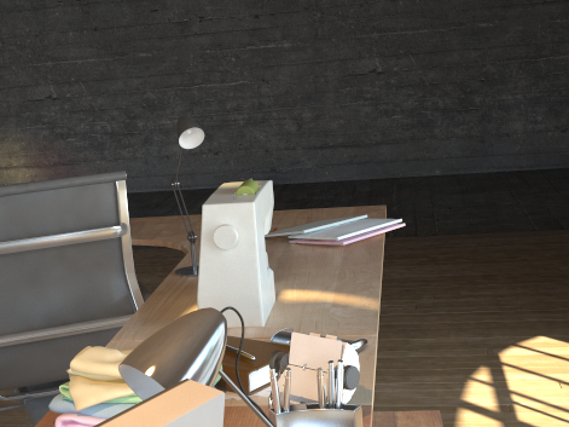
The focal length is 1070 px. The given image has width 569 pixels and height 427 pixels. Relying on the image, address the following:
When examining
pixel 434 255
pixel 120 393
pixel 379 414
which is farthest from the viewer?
pixel 434 255

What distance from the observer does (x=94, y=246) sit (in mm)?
2769

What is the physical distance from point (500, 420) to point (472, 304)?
1.44m

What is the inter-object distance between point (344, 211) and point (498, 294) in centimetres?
193

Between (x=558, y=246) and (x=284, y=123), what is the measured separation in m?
3.90

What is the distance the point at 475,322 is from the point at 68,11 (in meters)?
6.06

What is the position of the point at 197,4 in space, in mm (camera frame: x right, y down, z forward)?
(-777, -1883, 9503)

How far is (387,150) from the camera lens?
31.4 ft

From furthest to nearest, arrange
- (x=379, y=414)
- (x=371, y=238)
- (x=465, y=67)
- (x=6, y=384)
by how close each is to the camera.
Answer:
(x=465, y=67) → (x=371, y=238) → (x=6, y=384) → (x=379, y=414)

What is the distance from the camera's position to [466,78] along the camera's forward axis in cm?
939

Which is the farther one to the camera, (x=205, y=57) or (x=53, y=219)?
(x=205, y=57)

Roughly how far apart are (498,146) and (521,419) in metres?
6.02

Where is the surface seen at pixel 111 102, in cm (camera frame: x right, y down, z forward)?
(-160, -103, 975)

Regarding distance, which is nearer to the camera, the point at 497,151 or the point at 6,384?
the point at 6,384

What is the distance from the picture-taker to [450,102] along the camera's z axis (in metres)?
9.44

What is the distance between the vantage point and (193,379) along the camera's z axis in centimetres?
78

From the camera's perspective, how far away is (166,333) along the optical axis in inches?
31.2

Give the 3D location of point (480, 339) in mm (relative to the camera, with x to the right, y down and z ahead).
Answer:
(793, 510, 4548)

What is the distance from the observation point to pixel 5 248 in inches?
104

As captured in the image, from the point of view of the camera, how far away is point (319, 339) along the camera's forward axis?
1680mm

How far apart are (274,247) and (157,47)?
6.87m

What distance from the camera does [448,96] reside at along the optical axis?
9426 mm

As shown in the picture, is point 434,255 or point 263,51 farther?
point 263,51
